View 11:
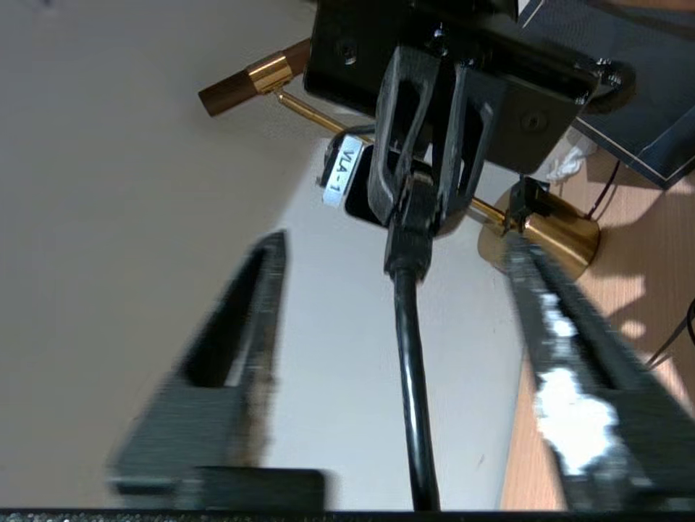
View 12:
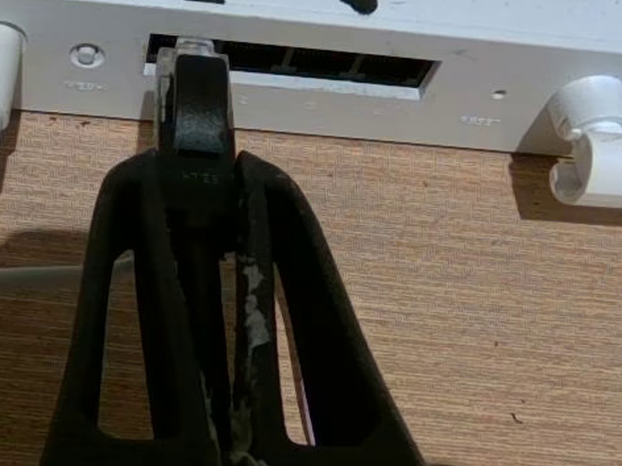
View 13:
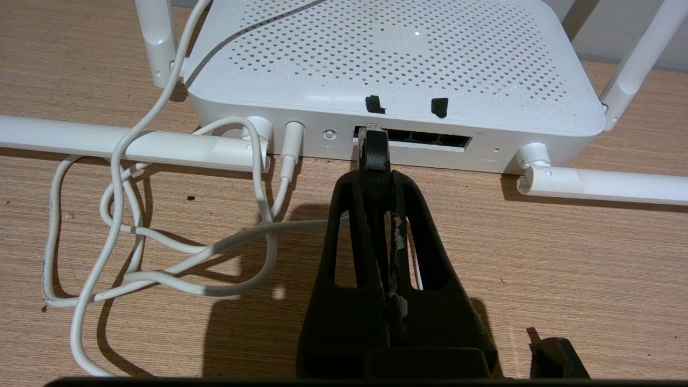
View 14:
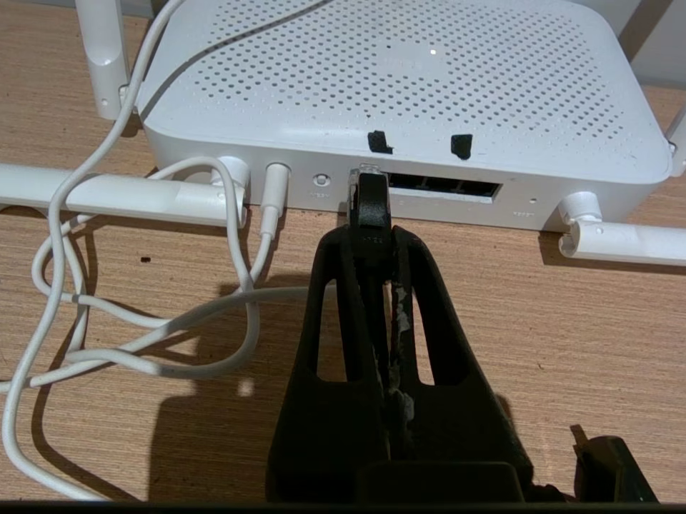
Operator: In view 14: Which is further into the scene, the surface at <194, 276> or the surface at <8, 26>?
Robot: The surface at <8, 26>.
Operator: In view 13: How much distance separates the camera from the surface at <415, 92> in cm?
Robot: 16 centimetres.
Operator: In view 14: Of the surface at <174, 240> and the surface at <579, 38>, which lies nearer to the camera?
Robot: The surface at <174, 240>.
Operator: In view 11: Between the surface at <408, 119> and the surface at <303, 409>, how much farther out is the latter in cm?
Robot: 36 centimetres.
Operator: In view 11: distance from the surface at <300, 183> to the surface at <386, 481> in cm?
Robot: 38 centimetres.
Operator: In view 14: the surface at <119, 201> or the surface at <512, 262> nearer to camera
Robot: The surface at <119, 201>.
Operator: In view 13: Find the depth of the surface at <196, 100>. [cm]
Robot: 15 centimetres.
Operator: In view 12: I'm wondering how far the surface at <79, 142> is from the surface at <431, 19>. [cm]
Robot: 7 centimetres.
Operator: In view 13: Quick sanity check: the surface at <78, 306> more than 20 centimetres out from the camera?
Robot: No.
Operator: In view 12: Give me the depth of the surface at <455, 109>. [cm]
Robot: 18 centimetres.
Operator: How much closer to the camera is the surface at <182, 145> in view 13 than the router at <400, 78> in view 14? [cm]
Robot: 3 centimetres.
